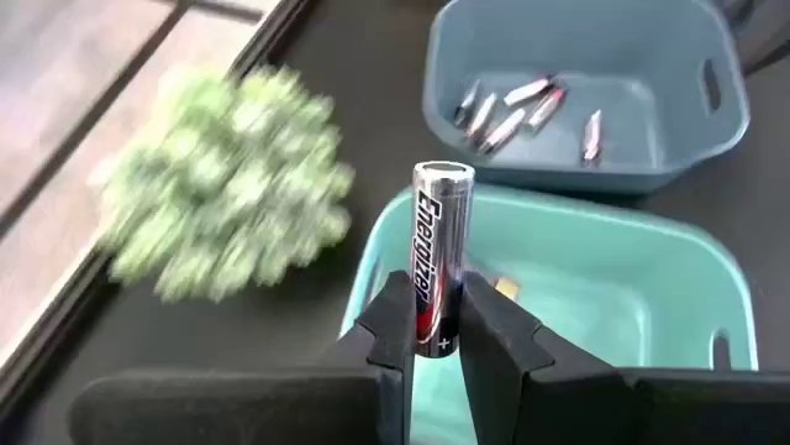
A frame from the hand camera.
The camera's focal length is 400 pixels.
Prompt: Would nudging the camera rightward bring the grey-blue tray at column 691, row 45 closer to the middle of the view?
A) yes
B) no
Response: A

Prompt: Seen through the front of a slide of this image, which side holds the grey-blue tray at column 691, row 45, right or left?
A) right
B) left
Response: A

